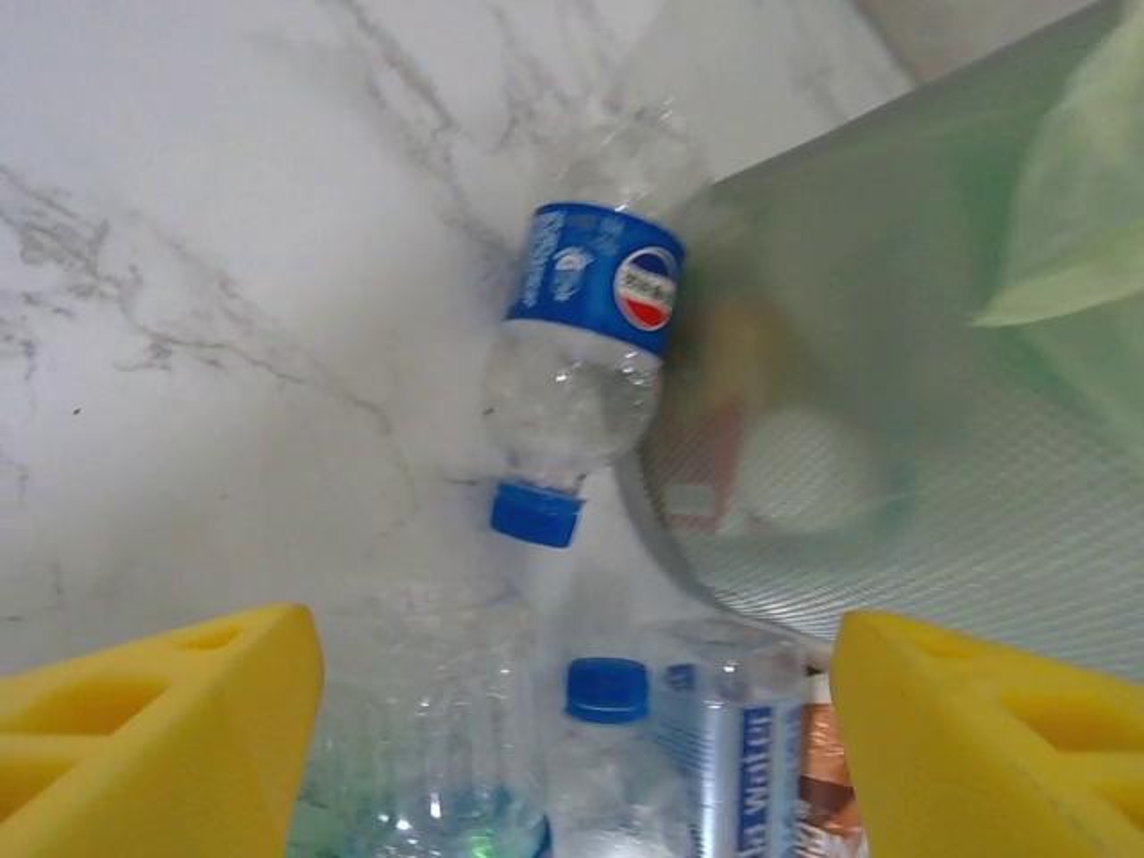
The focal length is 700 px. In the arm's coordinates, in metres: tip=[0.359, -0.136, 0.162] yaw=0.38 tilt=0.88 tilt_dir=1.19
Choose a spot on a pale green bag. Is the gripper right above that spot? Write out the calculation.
Pale green bag: at (1075, 258)
Going straight down, the gripper lands at: (266, 549)
Gap right in the image ≈ 0.100 m
Gap up in the image ≈ 0.067 m
Image right, in the arm's axes = (cos(yaw), sin(yaw)) = (cos(0.38), sin(0.38)) = (0.929, 0.371)
Image up, in the arm's axes = (-sin(yaw), cos(yaw)) = (-0.371, 0.929)
Move = gap right × image right + gap up × image up = 0.100 × (0.929, 0.371) + 0.067 × (-0.371, 0.929) = (0.068, 0.099) m
Target = tip + move = (0.359, -0.136) + (0.068, 0.099) = (0.427, -0.037) m
Distance to move = √(0.068² + 0.099²) = 0.120 m
Lined up (within 0.02 m)? 0.120 ≥ 0.02, so no
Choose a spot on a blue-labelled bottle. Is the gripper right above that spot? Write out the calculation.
Blue-labelled bottle: at (574, 365)
Going straight down, the gripper lands at: (266, 549)
Gap right in the image ≈ 0.083 m
Gap up in the image ≈ 0.059 m
Image right, in the arm's axes = (cos(yaw), sin(yaw)) = (cos(0.38), sin(0.38)) = (0.929, 0.371)
Image up, in the arm's axes = (-sin(yaw), cos(yaw)) = (-0.371, 0.929)
Move = gap right × image right + gap up × image up = 0.083 × (0.929, 0.371) + 0.059 × (-0.371, 0.929) = (0.055, 0.086) m
Target = tip + move = (0.359, -0.136) + (0.055, 0.086) = (0.414, -0.050) m
Distance to move = √(0.055² + 0.086²) = 0.102 m
Lined up (within 0.02 m)? 0.102 ≥ 0.02, so no
